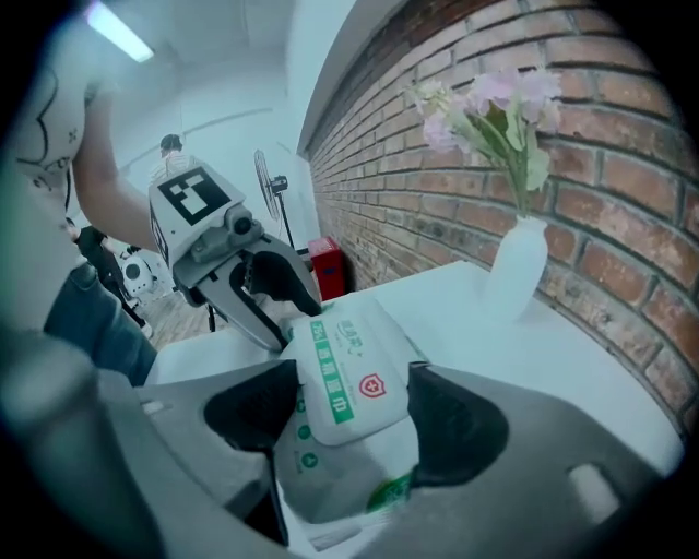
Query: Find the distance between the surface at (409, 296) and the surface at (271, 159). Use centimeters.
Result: ~242.4 centimeters
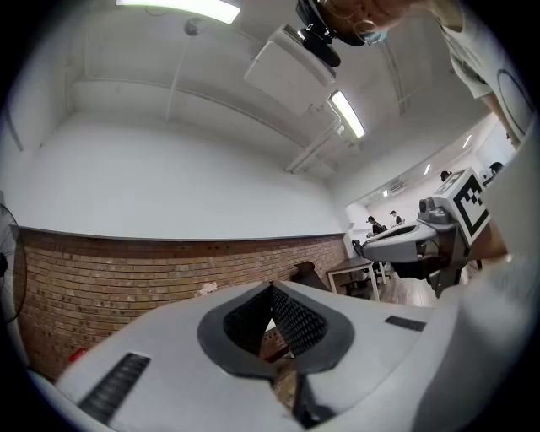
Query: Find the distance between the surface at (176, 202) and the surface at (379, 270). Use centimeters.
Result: ~385.4 centimeters
